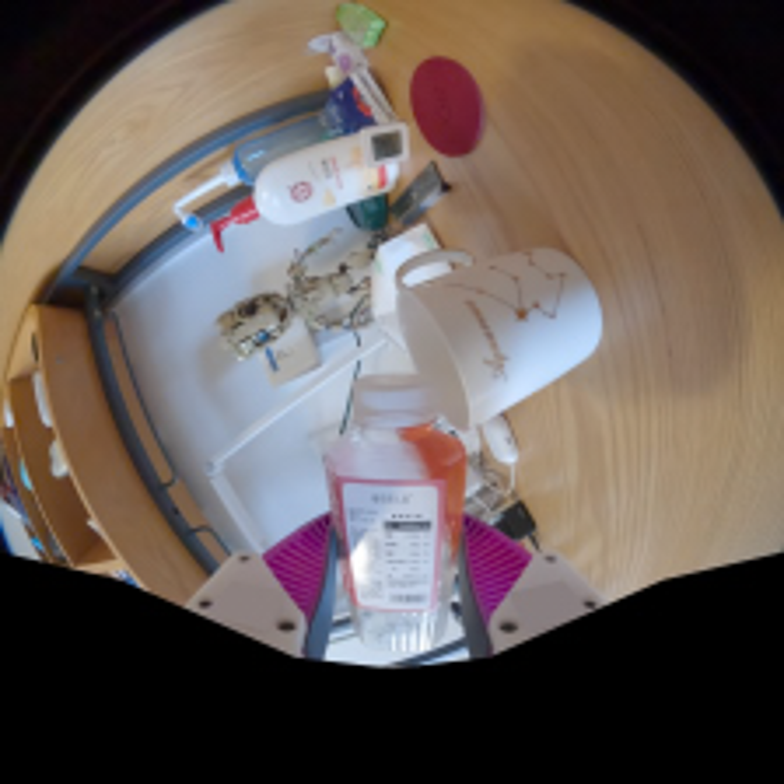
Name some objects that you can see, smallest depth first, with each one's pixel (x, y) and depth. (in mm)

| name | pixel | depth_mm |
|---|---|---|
| white mug | [484, 337] | 114 |
| white spray bottle | [327, 176] | 223 |
| white box | [414, 243] | 242 |
| black power adapter | [516, 523] | 341 |

